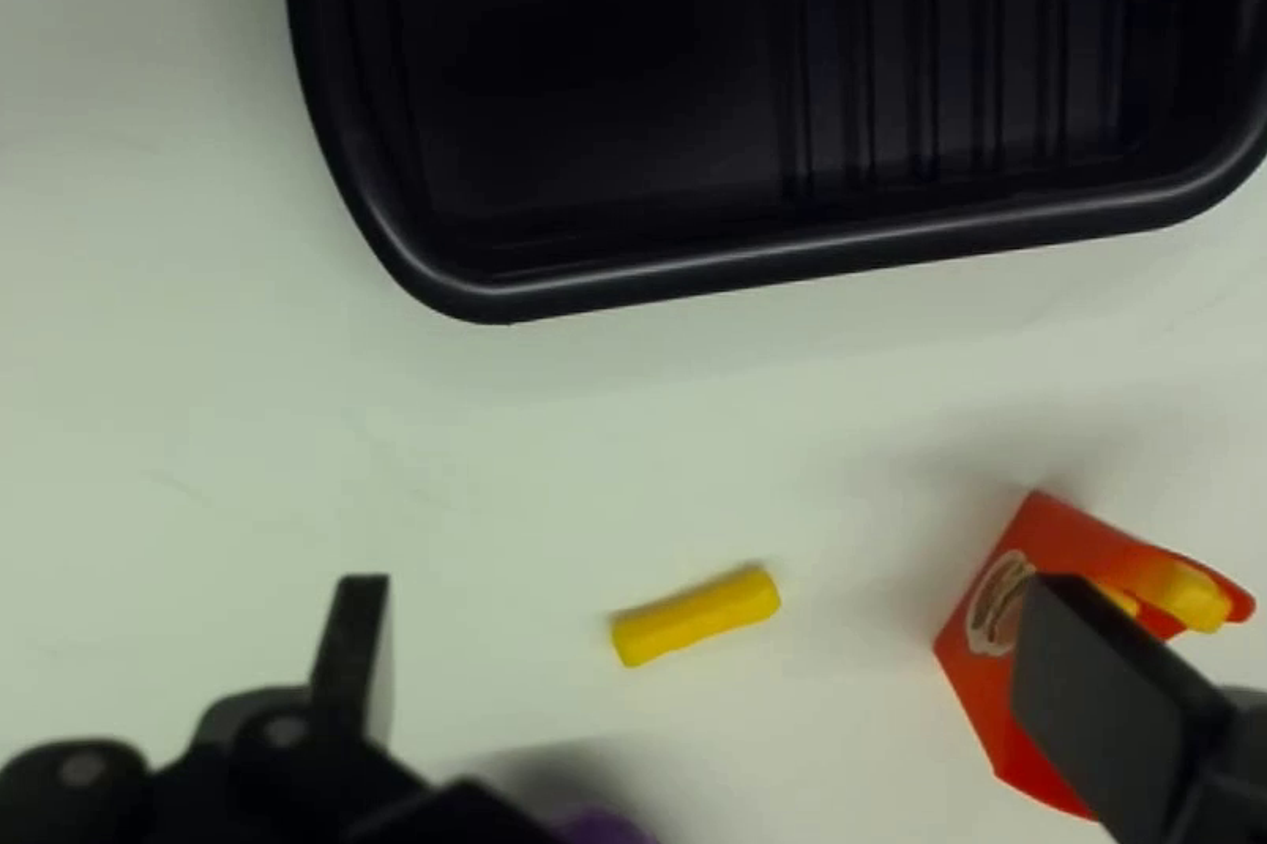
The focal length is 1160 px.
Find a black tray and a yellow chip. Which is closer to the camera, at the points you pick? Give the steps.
Black tray: at (594, 78), depth ≈ 31.8 cm
Yellow chip: at (696, 617), depth ≈ 36.5 cm
Compare the depths: 31.8 < 36.5
Closer: black tray
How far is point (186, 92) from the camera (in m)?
0.32
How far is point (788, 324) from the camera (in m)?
0.34
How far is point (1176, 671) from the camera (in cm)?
12.8
